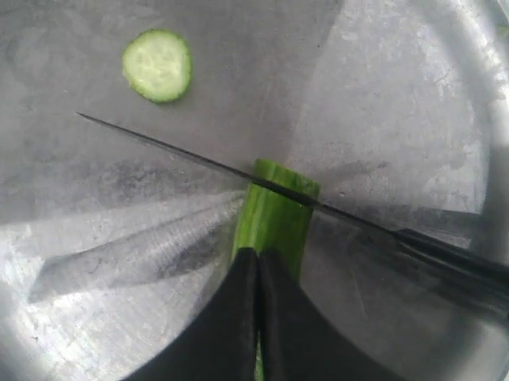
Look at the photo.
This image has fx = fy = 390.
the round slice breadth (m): 0.024
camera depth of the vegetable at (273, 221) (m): 0.134
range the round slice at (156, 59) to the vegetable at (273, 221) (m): 0.070
